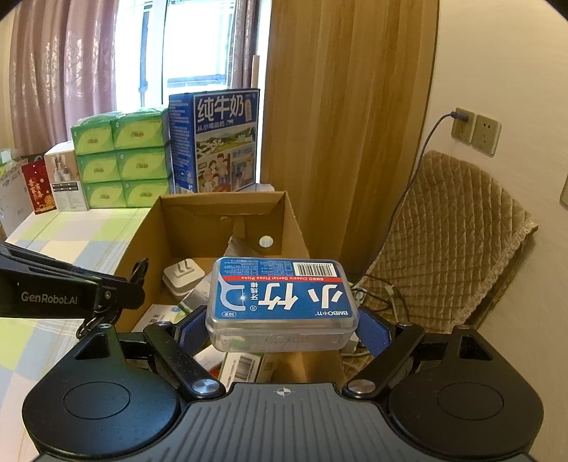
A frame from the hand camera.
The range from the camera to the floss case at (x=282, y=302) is 5.0 in.
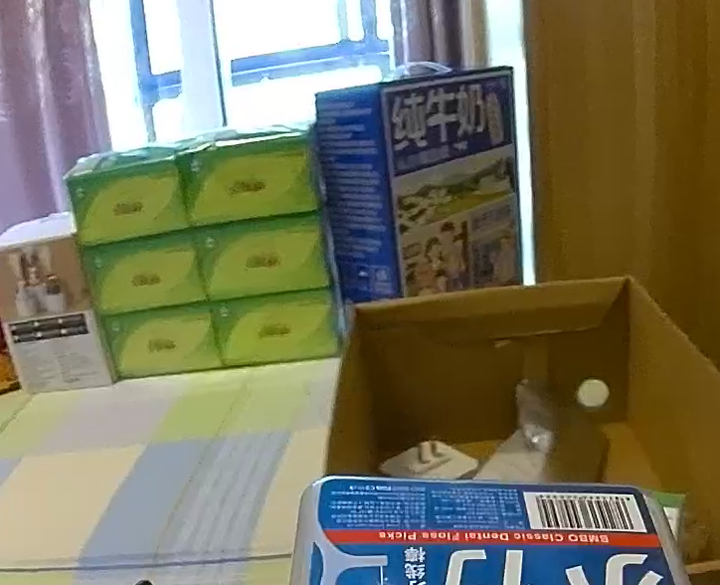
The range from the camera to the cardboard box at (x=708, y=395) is 15.1 in.
